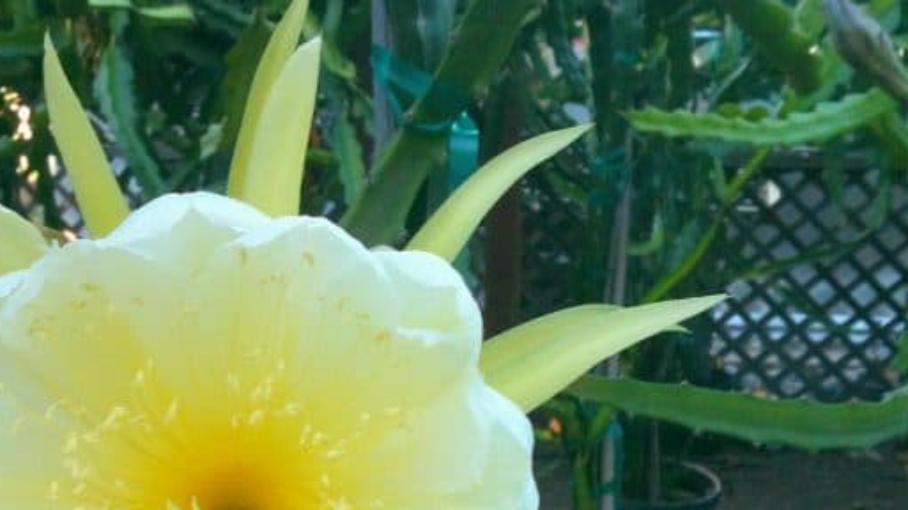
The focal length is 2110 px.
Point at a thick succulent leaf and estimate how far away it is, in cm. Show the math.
Pixel: (770, 123)
Edge pixels: (636, 126), (894, 108)
Size in the image = √((894 - 636)² + (126 - 108)²) = 259 px
Physical size ≈ 28.0 cm
Distance from the camera = focal length · physical size / size in the image = 2110 · 28.0 / 259 = 228.1 cm
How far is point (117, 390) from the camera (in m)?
1.407
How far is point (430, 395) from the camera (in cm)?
135.2
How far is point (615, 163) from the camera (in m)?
2.351
